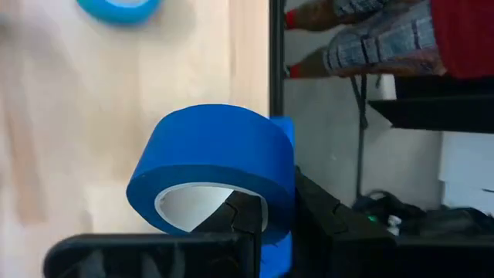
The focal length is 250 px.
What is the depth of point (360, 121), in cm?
170.9
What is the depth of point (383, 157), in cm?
193.6
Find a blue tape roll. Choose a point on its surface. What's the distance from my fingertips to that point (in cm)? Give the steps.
Where the fingertips would meet: pixel (271, 185), depth ≈ 11.0 cm
Blue tape roll: pixel (217, 146), depth ≈ 7.4 cm
Forward = object depth − fingertip depth = 7.4 − 11.0 = -3.6 cm
Right of the fingertips ≈ -1.9 cm
Down from the fingertips ≈ -1.8 cm
Total distance = √(forward² + right² + down²) = √((-3.6)² + (-1.9)² + (-1.8)²) = 4.5 cm
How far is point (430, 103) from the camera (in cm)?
130.3
